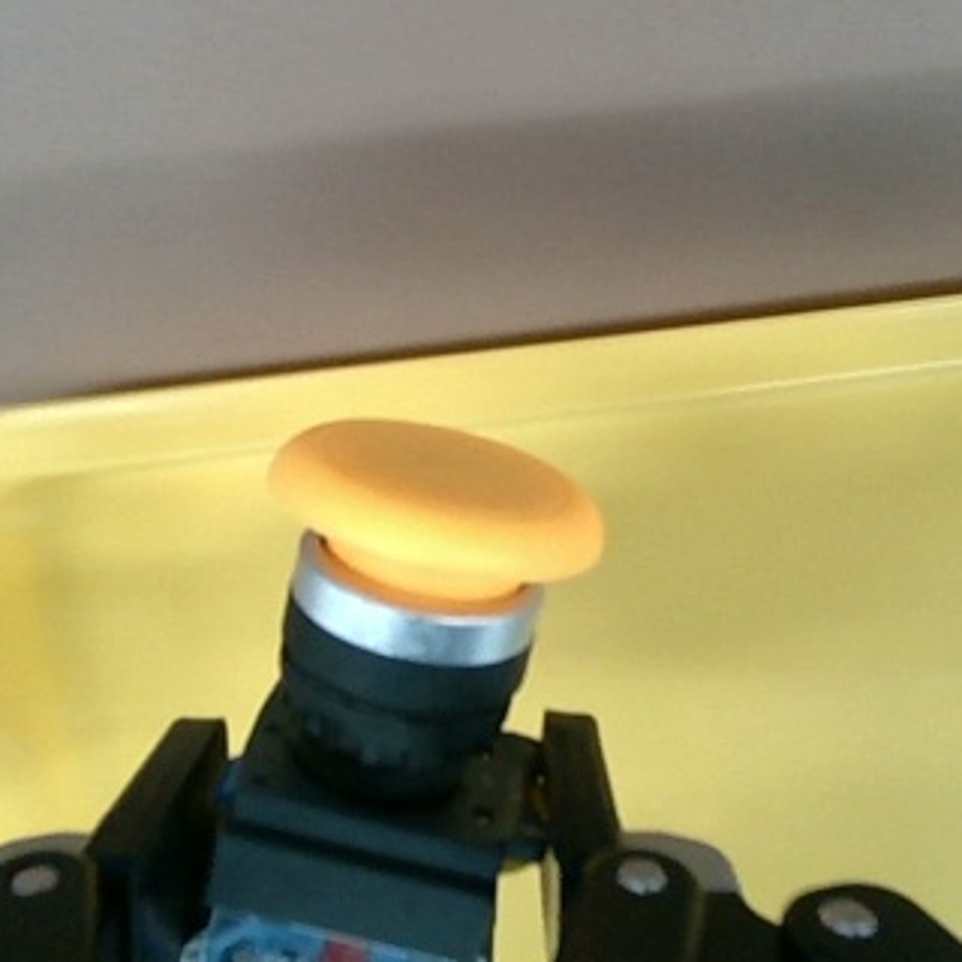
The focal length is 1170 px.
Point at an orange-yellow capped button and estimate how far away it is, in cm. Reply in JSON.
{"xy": [431, 509], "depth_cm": 12.8}
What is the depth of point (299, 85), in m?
0.232
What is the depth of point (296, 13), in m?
0.228
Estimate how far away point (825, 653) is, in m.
0.271
